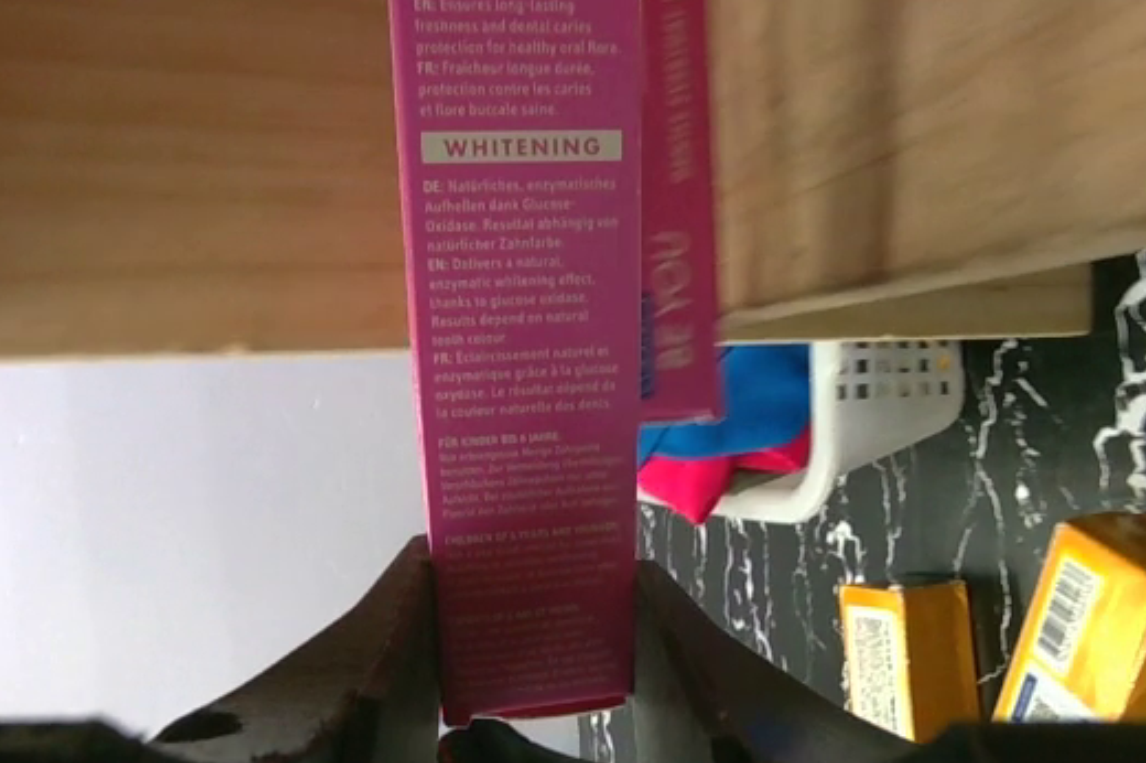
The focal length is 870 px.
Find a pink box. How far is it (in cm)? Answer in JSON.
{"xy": [516, 14], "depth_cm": 10.9}
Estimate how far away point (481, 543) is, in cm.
12.9
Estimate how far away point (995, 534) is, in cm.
39.3
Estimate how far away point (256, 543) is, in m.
0.974
